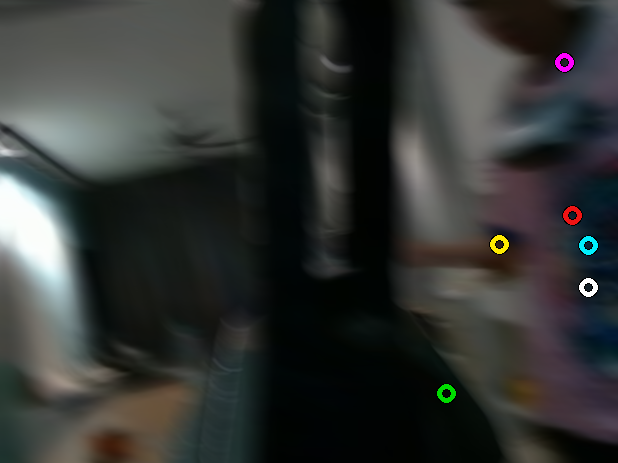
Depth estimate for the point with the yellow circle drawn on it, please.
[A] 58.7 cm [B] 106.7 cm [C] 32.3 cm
B
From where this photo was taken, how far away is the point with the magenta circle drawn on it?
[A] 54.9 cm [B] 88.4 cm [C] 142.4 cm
B
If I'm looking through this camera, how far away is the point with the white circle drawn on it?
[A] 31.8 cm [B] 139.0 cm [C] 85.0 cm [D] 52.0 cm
C
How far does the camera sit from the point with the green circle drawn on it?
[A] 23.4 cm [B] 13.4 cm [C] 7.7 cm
C
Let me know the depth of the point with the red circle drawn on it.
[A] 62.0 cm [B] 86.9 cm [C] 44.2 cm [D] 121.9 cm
B
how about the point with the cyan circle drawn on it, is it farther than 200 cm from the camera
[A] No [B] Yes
A
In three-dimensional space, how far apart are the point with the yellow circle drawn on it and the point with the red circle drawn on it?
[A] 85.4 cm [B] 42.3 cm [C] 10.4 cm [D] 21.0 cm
D
